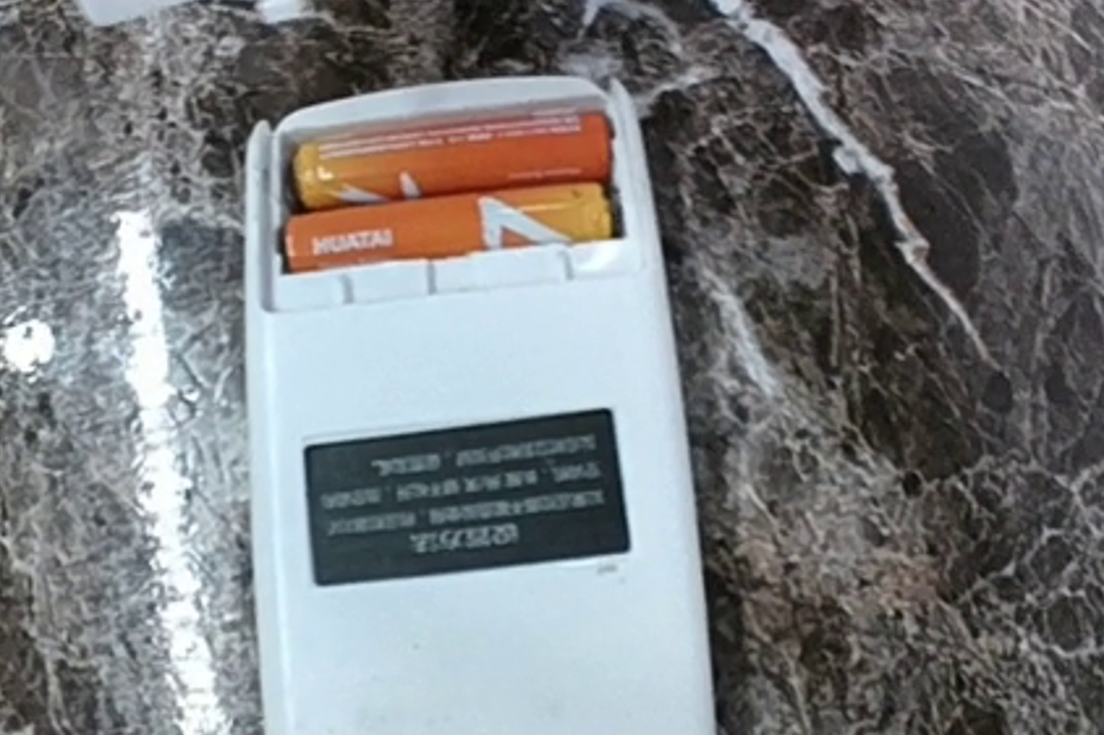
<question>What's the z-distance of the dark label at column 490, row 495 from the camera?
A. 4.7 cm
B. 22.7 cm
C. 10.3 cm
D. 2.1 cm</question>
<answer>C. 10.3 cm</answer>
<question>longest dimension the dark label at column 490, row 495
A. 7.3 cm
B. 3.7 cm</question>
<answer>B. 3.7 cm</answer>
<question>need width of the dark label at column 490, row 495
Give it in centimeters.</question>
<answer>1.6 cm</answer>
